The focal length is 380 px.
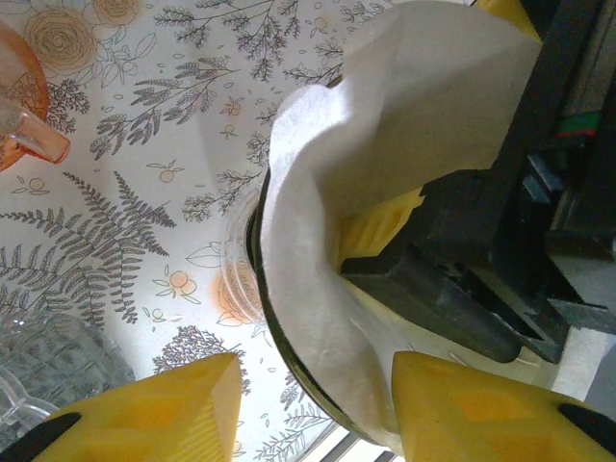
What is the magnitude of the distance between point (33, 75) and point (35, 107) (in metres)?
0.018

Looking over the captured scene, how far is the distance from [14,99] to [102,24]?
0.071 m

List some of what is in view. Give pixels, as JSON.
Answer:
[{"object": "white paper coffee filter", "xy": [385, 115]}]

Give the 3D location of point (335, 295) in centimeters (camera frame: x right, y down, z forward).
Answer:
(0.6, 1.6, 9.5)

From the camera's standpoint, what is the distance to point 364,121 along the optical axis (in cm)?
8.7

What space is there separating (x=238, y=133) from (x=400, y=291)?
0.198 metres

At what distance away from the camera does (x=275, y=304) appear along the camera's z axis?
8.5 cm

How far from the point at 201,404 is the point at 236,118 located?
0.221 m

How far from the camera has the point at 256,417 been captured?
0.246 metres

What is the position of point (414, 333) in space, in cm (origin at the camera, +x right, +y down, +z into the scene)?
(3.2, 3.2, 11.6)

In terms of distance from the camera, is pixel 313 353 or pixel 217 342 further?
pixel 217 342

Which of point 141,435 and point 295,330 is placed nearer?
point 141,435

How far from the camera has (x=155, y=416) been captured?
7.3 cm

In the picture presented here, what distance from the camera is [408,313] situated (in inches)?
4.18

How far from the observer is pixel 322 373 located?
3.46 inches

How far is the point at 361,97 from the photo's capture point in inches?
3.32

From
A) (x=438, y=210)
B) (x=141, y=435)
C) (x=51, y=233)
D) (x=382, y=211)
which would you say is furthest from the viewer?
(x=51, y=233)

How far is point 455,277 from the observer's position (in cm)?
8.6
